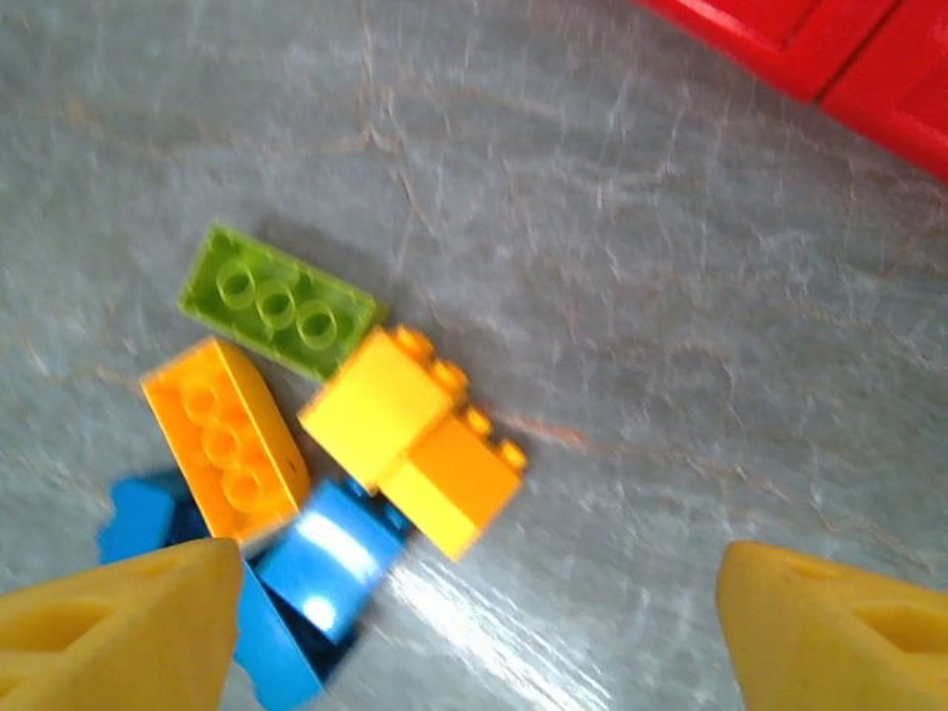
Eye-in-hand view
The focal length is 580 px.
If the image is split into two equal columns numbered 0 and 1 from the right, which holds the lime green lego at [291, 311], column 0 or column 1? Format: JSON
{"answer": "column 1"}
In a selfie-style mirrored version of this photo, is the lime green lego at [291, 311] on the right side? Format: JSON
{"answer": "yes"}
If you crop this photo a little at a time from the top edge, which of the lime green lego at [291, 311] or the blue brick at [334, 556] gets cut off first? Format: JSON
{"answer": "the lime green lego"}
